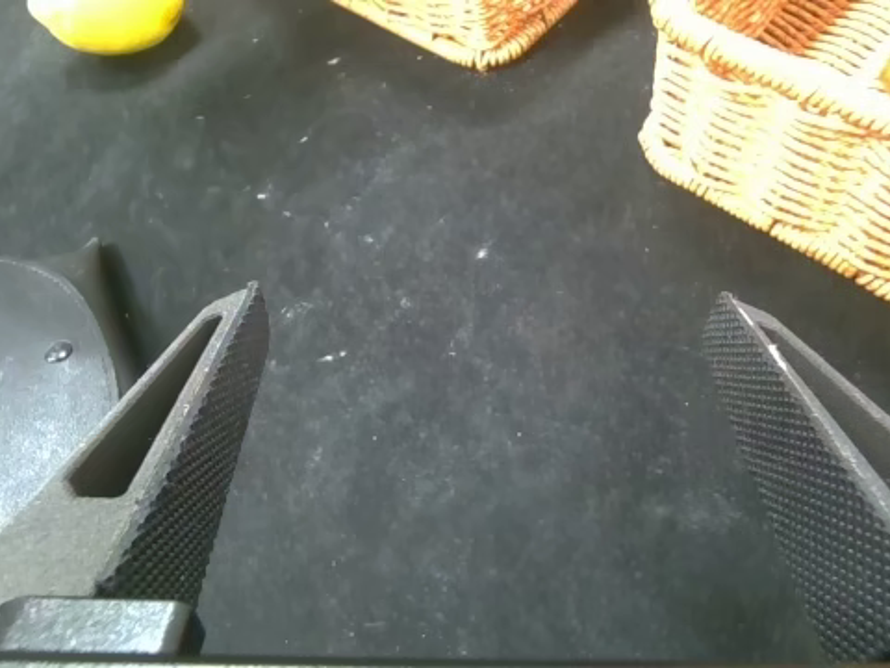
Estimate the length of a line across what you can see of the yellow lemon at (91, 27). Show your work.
Physical size ≈ 7.2 cm
Opposite edges: (45, 27), (173, 27)
Size in pixels = 173 − 45 = 128 px
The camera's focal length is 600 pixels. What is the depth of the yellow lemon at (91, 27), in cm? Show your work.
Depth = focal length × physical size / size in pixels = 600 × 7.2 / 128 = 33.8 cm
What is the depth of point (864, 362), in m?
0.194
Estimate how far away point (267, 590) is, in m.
0.206
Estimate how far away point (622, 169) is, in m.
0.250
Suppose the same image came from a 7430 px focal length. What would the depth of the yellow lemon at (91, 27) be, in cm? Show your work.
Depth = focal length × physical size / size in pixels = 7430 × 7.2 / 128 = 417.9 cm
